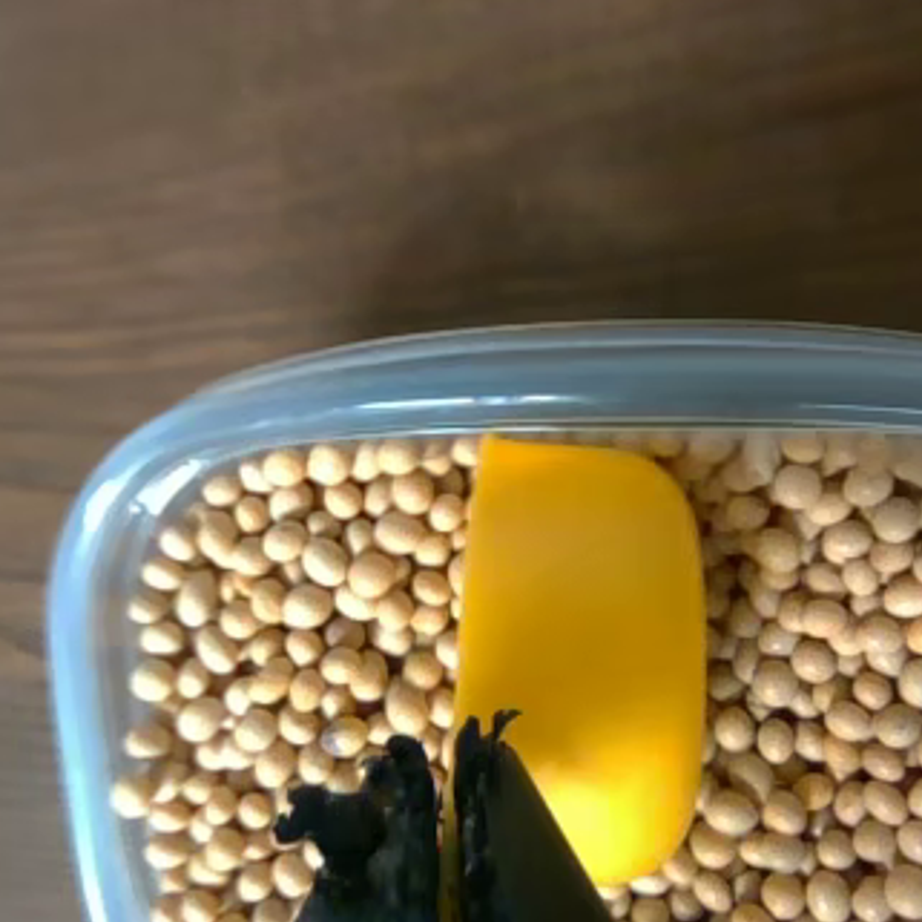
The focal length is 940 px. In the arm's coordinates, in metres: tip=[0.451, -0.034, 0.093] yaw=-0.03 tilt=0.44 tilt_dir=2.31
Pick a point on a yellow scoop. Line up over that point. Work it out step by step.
Yellow scoop: pixel (581, 636)
Spot straight below the gripper: (572, 605)
Error right in the image ≈ 0.013 m
Error up in the image ≈ 0.014 m (as if seen from straight overhead; perspective puts the point's pixel below the landing spot)
Image right, in the arm's axes = (cos(yaw), sin(yaw)) = (cos(-0.03), sin(-0.03)) = (1.000, -0.030)
Image up, in the arm's axes = (-sin(yaw), cos(yaw)) = (0.030, 1.000)
Move = error right × image right + error up × image up = 0.013 × (1.000, -0.030) + 0.014 × (0.030, 1.000) = (0.013, 0.014) m
New position = tip + move = (0.451, -0.034) + (0.013, 0.014) = (0.464, -0.020) m
Distance to move = √(0.013² + 0.014²) = 0.019 m
Lined up before moving (within 0.02 m)? 0.019 < 0.02, so yes
